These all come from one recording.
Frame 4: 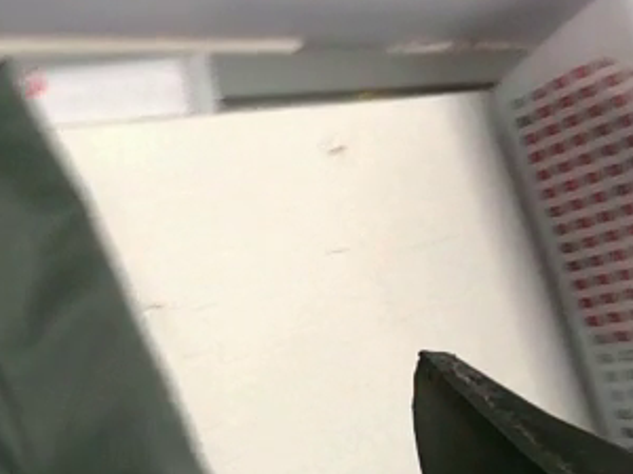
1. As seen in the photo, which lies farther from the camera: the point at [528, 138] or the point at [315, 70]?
The point at [528, 138]
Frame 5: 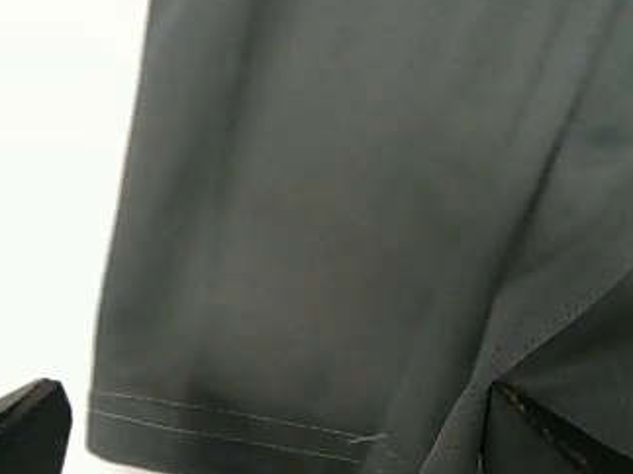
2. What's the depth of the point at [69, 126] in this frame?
0.21 m
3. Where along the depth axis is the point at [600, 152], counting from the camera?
0.16 m
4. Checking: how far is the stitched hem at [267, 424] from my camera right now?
0.19 m
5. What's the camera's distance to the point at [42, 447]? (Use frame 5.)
0.13 m
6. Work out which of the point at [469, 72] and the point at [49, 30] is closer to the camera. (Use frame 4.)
The point at [49, 30]
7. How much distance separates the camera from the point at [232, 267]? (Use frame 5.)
0.19 m
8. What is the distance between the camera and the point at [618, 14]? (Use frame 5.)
0.16 m
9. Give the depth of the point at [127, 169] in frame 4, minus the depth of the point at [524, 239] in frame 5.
0.12 m
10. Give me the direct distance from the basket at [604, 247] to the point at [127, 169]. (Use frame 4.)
0.27 m
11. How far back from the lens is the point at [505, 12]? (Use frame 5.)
0.17 m
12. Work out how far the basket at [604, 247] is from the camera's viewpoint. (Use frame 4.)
0.45 m
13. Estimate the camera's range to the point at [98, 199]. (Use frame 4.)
0.27 m
